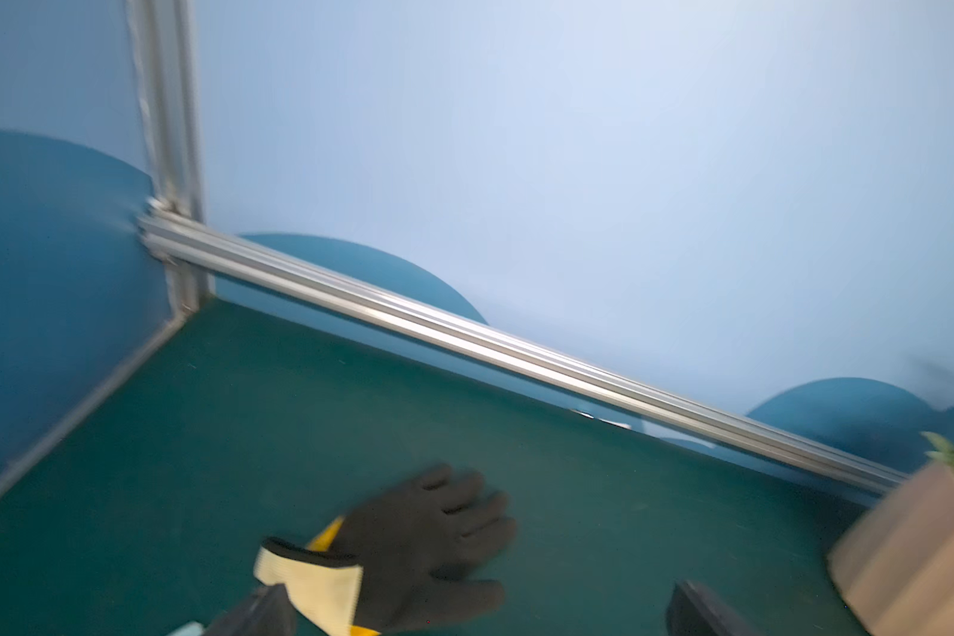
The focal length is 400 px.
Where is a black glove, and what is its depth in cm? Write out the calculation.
Pixel: (374, 580)
Edges: (367, 501), (421, 628)
Span in pixels = √((421 - 367)² + (628 - 501)²) = 138 px
True span ≈ 9.9 cm
Depth = focal length × true span / span in pixels = 400 × 9.9 / 138 = 28.7 cm
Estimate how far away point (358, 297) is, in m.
0.44
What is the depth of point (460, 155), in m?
0.42
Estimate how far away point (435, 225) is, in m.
0.46
